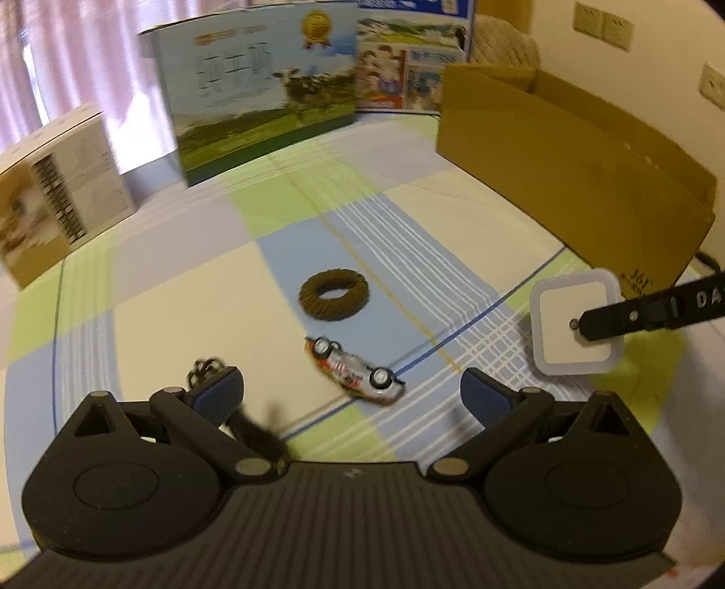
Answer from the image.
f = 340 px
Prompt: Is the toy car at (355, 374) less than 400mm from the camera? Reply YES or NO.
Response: YES

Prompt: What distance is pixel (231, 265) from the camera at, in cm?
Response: It's roughly 27.7cm from the lens.

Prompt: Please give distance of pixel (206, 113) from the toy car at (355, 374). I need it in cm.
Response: Estimated: 32.6cm.

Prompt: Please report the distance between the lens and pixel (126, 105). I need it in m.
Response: About 0.896m from the camera.

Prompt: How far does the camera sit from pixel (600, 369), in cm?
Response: 16.2cm from the camera.

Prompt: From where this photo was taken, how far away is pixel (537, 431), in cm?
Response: It's about 7.7cm away.

